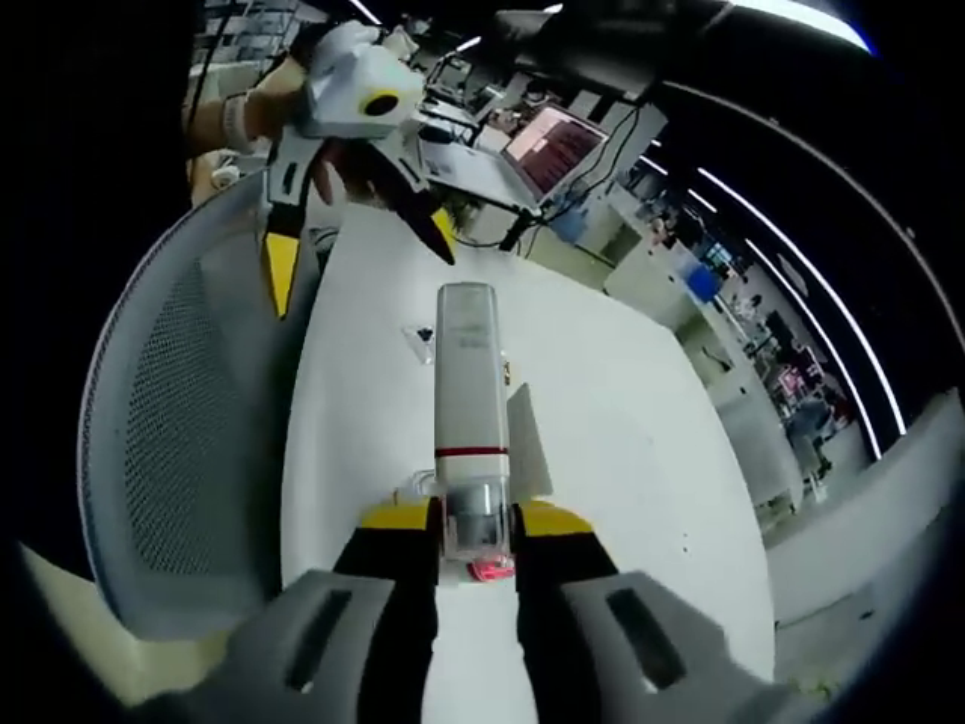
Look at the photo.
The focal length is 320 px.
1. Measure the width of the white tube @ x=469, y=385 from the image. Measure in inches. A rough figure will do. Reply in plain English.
Looks like 1 in.
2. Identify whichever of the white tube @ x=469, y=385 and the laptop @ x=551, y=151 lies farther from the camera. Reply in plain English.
The laptop sits farther back.
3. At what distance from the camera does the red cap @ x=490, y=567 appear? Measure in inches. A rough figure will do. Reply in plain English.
The red cap @ x=490, y=567 sits about 6 in away.
